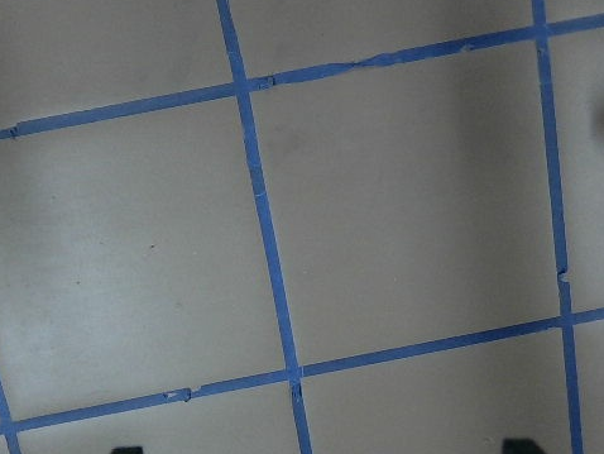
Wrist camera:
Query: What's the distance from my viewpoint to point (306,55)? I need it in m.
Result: 0.453 meters from the camera.
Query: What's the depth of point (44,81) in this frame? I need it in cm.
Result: I'd say 43.8 centimeters.
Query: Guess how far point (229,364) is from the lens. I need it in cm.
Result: Maybe 49.1 centimeters.
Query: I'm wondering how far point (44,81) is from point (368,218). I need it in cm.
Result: Just about 27.1 centimeters.
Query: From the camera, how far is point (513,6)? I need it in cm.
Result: 46.1 centimeters from the camera.
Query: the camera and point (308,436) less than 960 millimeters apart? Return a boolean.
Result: true
